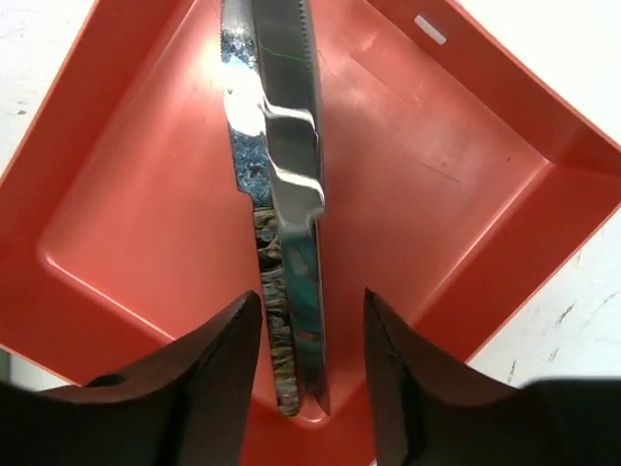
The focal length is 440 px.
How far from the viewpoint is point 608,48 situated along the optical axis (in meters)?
0.200

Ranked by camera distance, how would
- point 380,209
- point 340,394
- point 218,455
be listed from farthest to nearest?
1. point 340,394
2. point 380,209
3. point 218,455

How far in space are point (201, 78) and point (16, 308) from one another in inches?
5.02

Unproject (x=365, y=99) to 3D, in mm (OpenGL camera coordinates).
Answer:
(25, 61, -204)

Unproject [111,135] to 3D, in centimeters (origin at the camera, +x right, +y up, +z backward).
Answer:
(-9.1, 4.4, -20.6)

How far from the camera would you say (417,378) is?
0.075 metres

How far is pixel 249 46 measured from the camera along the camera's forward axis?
11.3 centimetres

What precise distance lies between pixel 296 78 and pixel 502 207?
144 mm

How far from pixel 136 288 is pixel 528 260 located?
0.187m

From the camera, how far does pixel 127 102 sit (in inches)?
7.98

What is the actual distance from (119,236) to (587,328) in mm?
253

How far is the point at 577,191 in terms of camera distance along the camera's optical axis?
0.180 meters

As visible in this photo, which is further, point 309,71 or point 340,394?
point 340,394

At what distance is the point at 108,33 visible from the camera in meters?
0.158

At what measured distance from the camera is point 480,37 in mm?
140

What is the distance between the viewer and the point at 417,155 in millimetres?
210

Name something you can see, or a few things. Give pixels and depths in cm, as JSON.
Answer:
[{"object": "red-orange tray", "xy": [453, 178], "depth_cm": 21.3}]

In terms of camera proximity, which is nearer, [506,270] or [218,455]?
[218,455]
